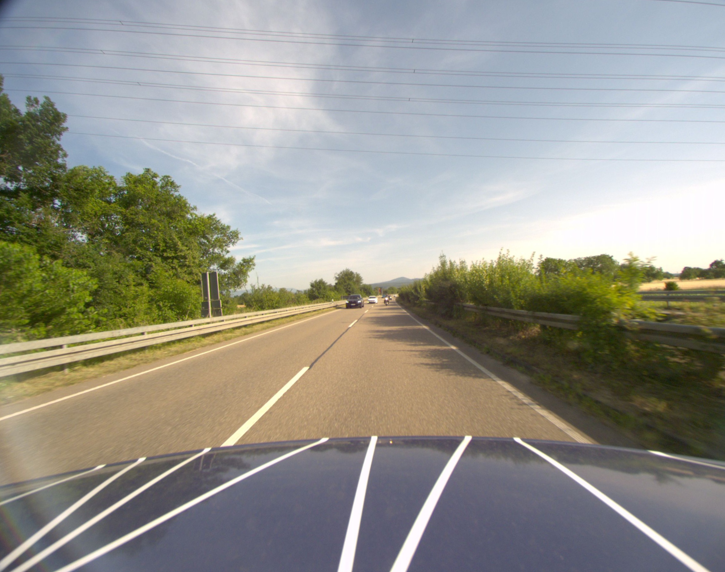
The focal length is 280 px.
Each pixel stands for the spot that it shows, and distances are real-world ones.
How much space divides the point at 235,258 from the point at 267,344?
26.8 metres

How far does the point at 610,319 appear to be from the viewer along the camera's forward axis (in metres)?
4.31

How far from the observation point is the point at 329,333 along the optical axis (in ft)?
41.6

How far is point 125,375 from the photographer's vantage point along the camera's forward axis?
21.9 ft

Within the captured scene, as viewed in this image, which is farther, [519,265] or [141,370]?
[519,265]

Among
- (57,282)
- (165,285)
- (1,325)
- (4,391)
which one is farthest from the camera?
(165,285)

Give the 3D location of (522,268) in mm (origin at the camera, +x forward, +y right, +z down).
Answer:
(8677, 5123, -548)

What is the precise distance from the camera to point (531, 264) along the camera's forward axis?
8672 millimetres

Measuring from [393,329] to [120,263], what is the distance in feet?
89.4

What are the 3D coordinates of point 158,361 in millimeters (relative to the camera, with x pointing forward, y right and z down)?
(7911, -5652, 2102)

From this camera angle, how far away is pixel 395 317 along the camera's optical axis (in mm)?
19945

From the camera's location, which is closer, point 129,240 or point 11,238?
point 11,238

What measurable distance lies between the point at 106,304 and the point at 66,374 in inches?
693

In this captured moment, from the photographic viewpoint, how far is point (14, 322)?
9.39 metres

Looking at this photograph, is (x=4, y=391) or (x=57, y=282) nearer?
(x=4, y=391)

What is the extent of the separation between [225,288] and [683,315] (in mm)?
35878

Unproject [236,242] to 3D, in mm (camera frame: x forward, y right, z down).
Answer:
(38153, -16636, -5696)

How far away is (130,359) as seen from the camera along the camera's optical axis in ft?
25.6

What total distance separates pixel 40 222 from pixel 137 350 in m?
16.5

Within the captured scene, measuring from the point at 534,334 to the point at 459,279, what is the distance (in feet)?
13.6

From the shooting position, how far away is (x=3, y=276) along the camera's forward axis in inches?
324

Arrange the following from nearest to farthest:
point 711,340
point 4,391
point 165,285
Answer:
1. point 711,340
2. point 4,391
3. point 165,285

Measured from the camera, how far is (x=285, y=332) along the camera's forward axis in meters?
13.7
